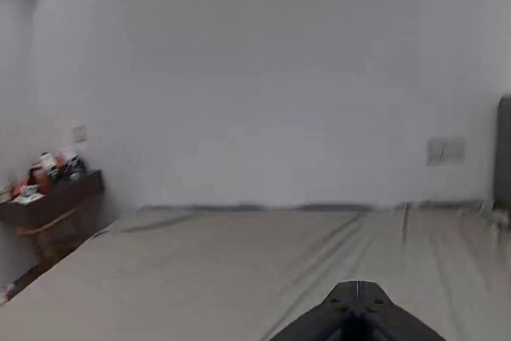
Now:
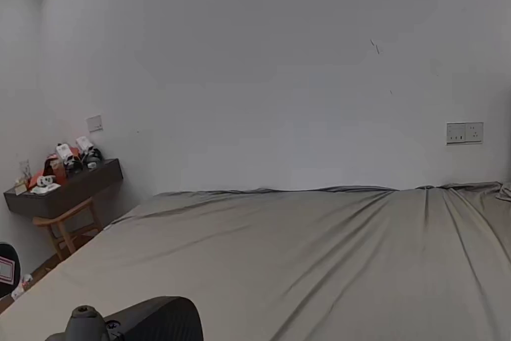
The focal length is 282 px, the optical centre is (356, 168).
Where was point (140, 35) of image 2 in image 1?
[125, 46]
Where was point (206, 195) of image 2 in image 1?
[188, 209]
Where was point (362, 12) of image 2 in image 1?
[344, 28]
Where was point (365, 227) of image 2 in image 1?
[342, 245]
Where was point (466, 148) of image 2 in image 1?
[446, 165]
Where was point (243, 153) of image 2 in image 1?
[224, 168]
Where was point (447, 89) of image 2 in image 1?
[428, 106]
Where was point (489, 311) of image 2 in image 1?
[463, 333]
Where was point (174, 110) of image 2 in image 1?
[157, 123]
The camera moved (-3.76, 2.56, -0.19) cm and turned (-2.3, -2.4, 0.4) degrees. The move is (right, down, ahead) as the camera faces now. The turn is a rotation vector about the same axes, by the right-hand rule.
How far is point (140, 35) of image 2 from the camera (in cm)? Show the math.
Same point in image 1: (125, 46)
Lens distortion: too large to triangulate
Depth ≈ 112.6 cm
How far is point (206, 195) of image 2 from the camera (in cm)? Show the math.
Same point in image 1: (188, 209)
Lens distortion: too large to triangulate
Depth ≈ 136.1 cm
